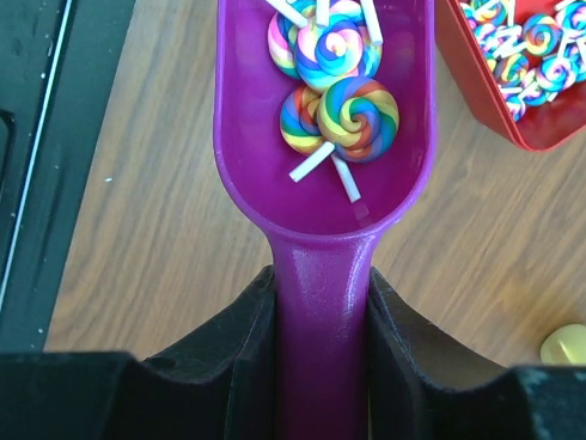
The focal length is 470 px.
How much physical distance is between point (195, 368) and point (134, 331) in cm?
33.9

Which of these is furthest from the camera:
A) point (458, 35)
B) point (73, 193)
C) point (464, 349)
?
point (73, 193)

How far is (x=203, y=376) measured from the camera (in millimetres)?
63

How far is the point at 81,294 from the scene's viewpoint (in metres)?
0.361

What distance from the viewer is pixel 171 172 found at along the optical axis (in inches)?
12.75

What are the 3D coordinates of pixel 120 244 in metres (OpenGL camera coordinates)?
(-0.123, -0.017, -0.345)

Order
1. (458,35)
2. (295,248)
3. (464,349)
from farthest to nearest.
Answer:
1. (458,35)
2. (295,248)
3. (464,349)

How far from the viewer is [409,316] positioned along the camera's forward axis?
9.7 cm

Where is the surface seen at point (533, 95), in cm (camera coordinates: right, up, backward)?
(17.2, 8.9, -32.3)

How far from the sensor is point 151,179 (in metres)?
0.324

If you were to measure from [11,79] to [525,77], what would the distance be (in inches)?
12.88

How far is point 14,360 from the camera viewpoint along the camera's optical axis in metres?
0.036

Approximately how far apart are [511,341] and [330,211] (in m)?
0.418

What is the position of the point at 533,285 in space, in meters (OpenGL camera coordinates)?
(0.228, -0.062, -0.429)

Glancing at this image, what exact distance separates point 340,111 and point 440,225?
0.908ft

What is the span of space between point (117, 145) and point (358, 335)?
247 millimetres

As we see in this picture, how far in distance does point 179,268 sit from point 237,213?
6.3 centimetres

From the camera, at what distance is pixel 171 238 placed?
34.8 centimetres

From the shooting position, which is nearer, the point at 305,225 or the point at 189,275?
the point at 305,225

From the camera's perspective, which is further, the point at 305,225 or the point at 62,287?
the point at 62,287

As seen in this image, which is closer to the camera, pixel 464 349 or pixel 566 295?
pixel 464 349

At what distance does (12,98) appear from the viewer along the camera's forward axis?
28.4cm

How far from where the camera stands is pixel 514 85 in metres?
0.318
